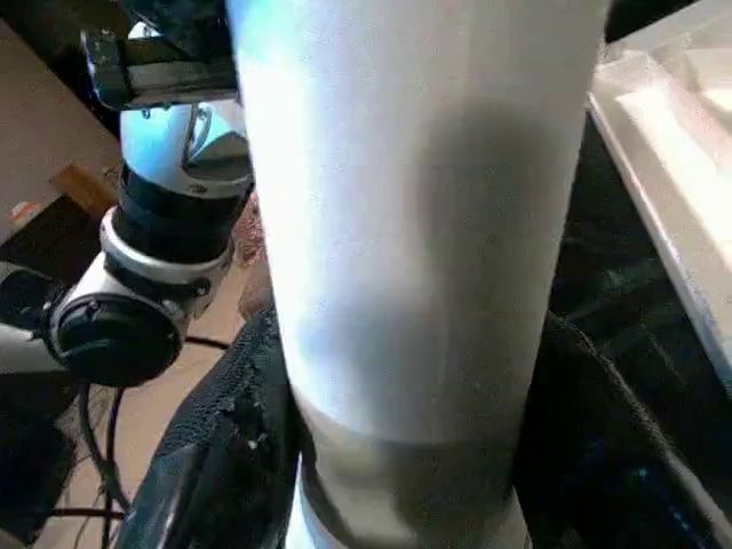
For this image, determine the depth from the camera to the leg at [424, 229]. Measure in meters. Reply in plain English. The leg at [424, 229] appears at a camera distance of 0.053 m.
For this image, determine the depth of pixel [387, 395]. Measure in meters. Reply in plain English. Pixel [387, 395] appears at a camera distance of 0.065 m.
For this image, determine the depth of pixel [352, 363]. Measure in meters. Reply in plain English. Pixel [352, 363] appears at a camera distance of 0.064 m.
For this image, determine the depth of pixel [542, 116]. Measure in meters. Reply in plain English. Pixel [542, 116] appears at a camera distance of 0.049 m.
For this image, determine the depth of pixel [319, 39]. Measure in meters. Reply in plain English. Pixel [319, 39] appears at a camera distance of 0.046 m.
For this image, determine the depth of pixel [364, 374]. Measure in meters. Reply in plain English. Pixel [364, 374] appears at a camera distance of 0.064 m.
